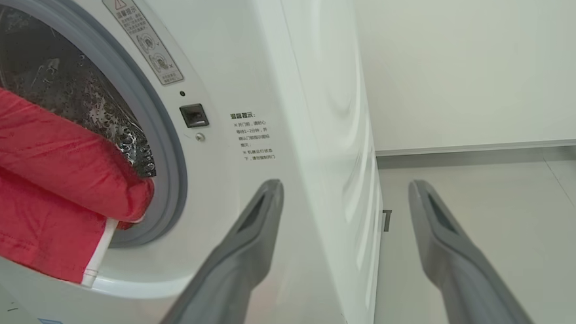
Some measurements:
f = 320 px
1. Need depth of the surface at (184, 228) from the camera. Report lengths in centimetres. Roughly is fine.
Approximately 35 cm
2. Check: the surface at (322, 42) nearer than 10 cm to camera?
No
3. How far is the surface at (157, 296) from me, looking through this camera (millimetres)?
Approximately 407 mm
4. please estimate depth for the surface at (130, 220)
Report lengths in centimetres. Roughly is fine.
Approximately 35 cm
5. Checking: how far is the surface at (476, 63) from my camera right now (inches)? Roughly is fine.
Approximately 26 in
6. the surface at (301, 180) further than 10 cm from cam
Yes
